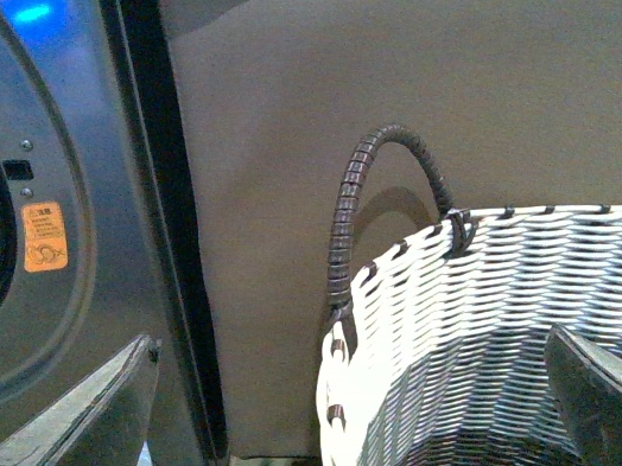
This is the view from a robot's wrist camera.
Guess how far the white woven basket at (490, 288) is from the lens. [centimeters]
about 39 centimeters

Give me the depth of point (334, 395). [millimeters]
about 211 millimeters

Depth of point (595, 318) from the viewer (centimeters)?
about 41 centimeters

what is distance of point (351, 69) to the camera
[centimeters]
about 32 centimeters

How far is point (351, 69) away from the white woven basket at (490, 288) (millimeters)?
about 206 millimeters

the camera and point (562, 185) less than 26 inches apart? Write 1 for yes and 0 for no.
1

